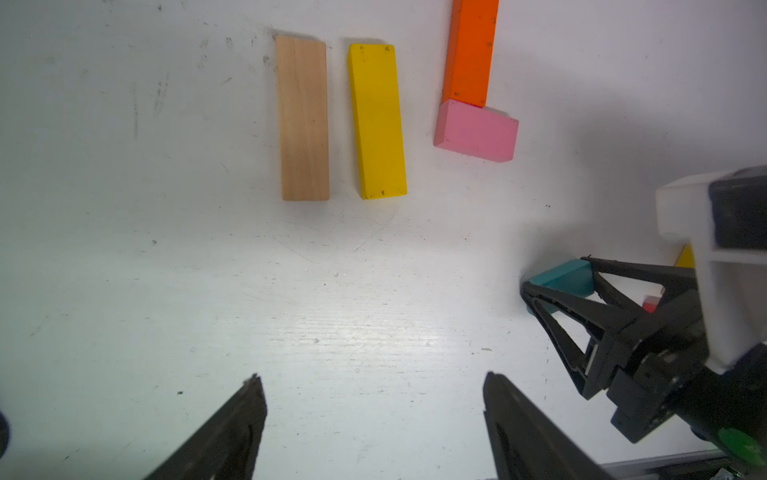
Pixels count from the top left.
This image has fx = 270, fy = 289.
### Looking at this frame, how far are the fingertips from the tan block at column 305, row 119? Give it in centimetres. Use a full sentence.
The distance separating the tan block at column 305, row 119 from the fingertips is 14.5 cm.

### How far must the jaws travel forward to reach the level of the yellow block at column 377, row 120? Give it in centimetres. Use a full sentence.
The fingertips would come level with the yellow block at column 377, row 120 after a forward move of 12.3 cm.

### Q: lateral offset of the yellow block at column 377, row 120 from the end effector's fingertips. Give it in centimetres. Use a full sentence.
The left/right displacement of the yellow block at column 377, row 120 relative to the tool tip is 0.2 cm left.

### As viewed from the wrist camera, by how much is the yellow block at column 377, row 120 above or below the gripper's line? Give it in centimetres. Use a full sentence.
Looking through the wrist camera, the vertical separation between the gripper's forward line and the yellow block at column 377, row 120 is 7.3 cm up.

